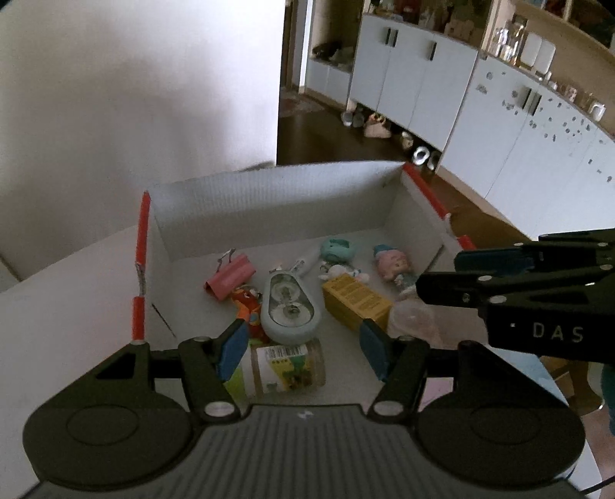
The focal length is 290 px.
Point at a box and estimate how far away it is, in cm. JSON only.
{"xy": [351, 300], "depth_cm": 25.1}
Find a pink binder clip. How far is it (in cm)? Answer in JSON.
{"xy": [229, 276], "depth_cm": 27.2}
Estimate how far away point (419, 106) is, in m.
1.649
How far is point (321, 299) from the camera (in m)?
0.295
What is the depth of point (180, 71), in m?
0.710
